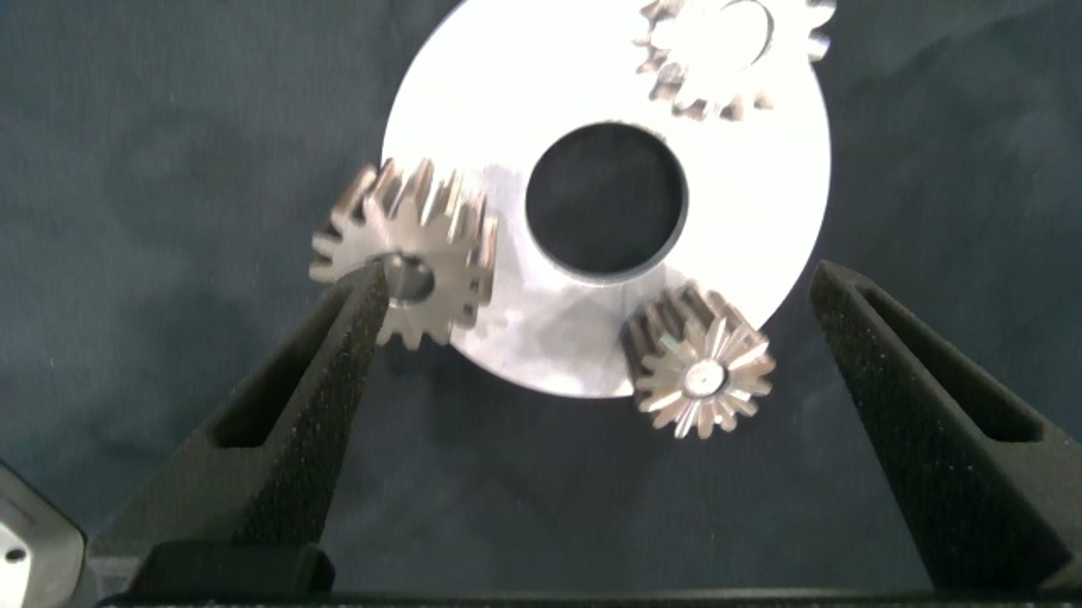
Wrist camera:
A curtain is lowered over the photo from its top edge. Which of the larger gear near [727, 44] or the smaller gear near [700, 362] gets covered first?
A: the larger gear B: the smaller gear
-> A
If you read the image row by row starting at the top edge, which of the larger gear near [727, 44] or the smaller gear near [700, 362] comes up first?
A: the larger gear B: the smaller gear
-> A
